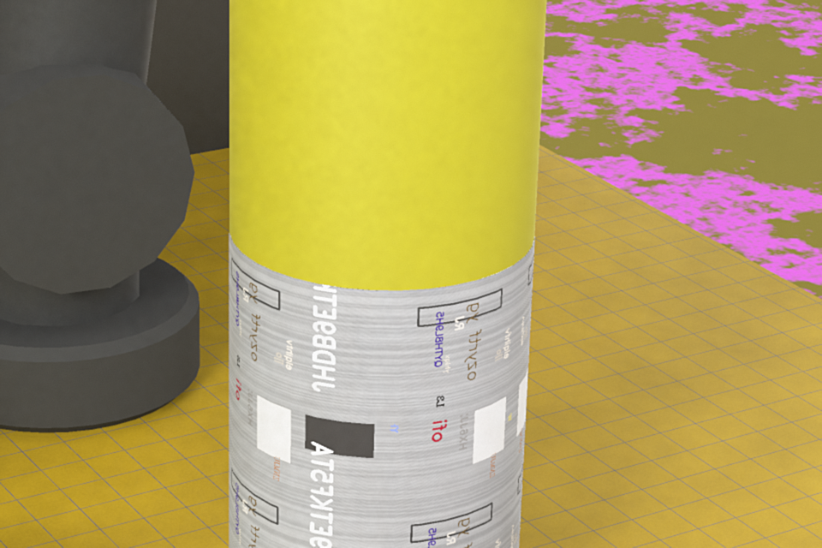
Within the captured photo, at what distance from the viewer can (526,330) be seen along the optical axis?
0.733 metres

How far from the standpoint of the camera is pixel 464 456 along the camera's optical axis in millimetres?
723

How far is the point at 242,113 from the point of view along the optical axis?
0.699 meters

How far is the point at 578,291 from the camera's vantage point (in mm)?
1087

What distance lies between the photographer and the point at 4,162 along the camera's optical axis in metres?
0.907

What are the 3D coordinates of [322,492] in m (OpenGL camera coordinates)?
(-0.025, -0.062, -0.721)

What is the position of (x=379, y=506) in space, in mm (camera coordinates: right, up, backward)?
(-9, -66, -720)

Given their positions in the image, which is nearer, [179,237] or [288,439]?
[288,439]

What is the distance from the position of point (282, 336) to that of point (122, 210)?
9.28 inches

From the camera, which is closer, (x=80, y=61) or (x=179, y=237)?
(x=80, y=61)

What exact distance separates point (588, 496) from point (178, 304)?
17.8 centimetres

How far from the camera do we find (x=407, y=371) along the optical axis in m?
0.704

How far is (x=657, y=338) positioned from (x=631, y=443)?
98mm

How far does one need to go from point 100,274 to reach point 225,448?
7.9cm

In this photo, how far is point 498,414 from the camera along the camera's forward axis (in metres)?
0.728

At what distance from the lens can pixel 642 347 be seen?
1.036 metres

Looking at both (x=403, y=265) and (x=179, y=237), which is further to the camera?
(x=179, y=237)

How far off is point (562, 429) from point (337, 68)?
0.325 metres

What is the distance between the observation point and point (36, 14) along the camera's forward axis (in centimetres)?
91.0

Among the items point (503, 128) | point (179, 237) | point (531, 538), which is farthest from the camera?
point (179, 237)

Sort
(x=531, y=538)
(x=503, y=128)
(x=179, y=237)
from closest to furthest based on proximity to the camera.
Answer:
(x=503, y=128)
(x=531, y=538)
(x=179, y=237)

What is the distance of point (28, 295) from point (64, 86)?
9.0cm

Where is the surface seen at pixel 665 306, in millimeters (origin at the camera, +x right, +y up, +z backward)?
(108, -14, -1074)
